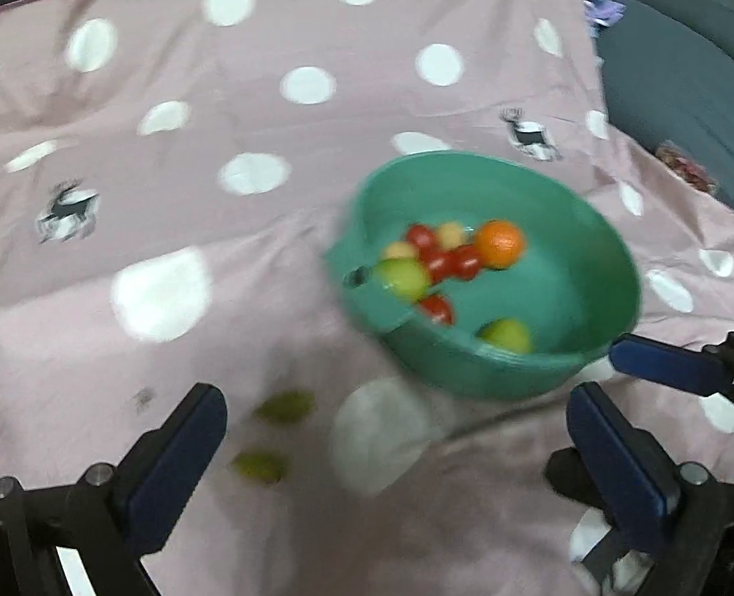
Prompt: Who is nearer to the camera, the spot at [705, 165] or the pink polka-dot cloth at [134, 156]?
Response: It looks like the pink polka-dot cloth at [134, 156] is nearer.

Prompt: Who is nearer to the camera, the spot at [348, 384] or the spot at [408, 455]?
Response: It looks like the spot at [408, 455] is nearer.

Prompt: Who is nearer to the camera, the spot at [647, 113] or the spot at [325, 430]?
Response: It looks like the spot at [325, 430] is nearer.

